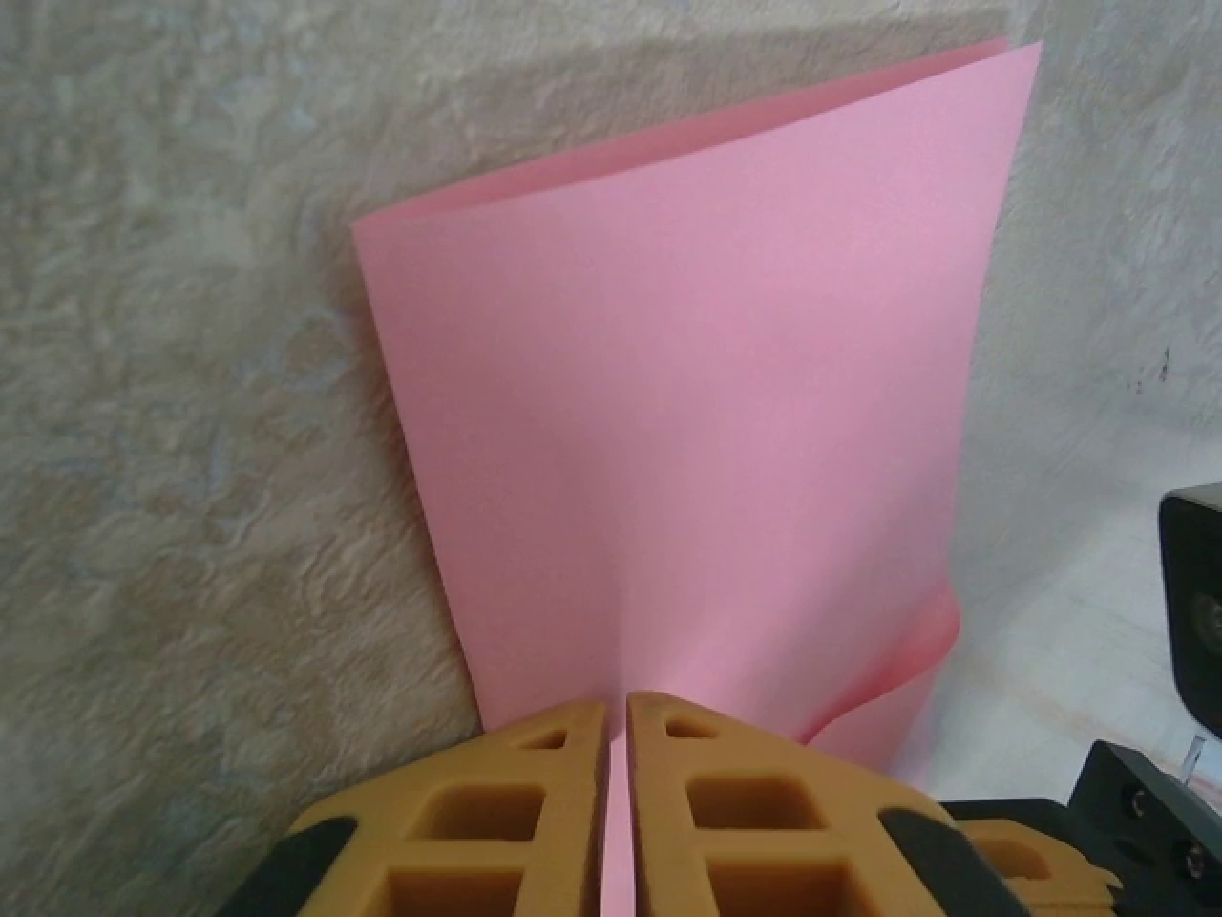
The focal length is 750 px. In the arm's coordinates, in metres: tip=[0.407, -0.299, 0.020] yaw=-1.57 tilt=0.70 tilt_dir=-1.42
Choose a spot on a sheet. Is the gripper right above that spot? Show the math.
Sheet: pixel (707, 383)
Spot straight below the gripper: (606, 723)
Offset right in the image: about 0.012 m
Offset up in the image: about 0.044 m
Image right, in the arm's axes = (cos(yaw), sin(yaw)) = (cos(-1.57), sin(-1.57)) = (0.001, -1.000)
Image up, in the arm's axes = (-sin(yaw), cos(yaw)) = (1.000, 0.001)
Move = offset right * image right + offset up * image up = 0.012 * (0.001, -1.000) + 0.044 * (1.000, 0.001) = (0.044, -0.012) m
Goal = tip + move = (0.407, -0.299) + (0.044, -0.012) = (0.451, -0.311) m
Length of the move = sqrt(0.044^2 + (-0.012)^2) = 0.046 m
Lined up (within 0.02 m)? 0.046 >= 0.02, so no
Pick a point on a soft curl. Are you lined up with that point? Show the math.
Soft curl: pixel (917, 669)
Spot straight below the gripper: (606, 723)
Offset right in the image: about 0.081 m
Offset up in the image: about -0.028 m, after correcting for the viewing angle (in raw pixels, the point is above the landing spot)
Image right, in the arm's axes = (cos(yaw), sin(yaw)) = (cos(-1.57), sin(-1.57)) = (0.001, -1.000)
Image up, in the arm's axes = (-sin(yaw), cos(yaw)) = (1.000, 0.001)
Move = offset right * image right + offset up * image up = 0.081 * (0.001, -1.000) + (-0.028) * (1.000, 0.001) = (-0.028, -0.081) m
Goal = tip + move = (0.407, -0.299) + (-0.028, -0.081) = (0.379, -0.380) m
Length of the move = sqrt((-0.028)^2 + (-0.081)^2) = 0.086 m
Lined up (within 0.02 m)? 0.086 >= 0.02, so no
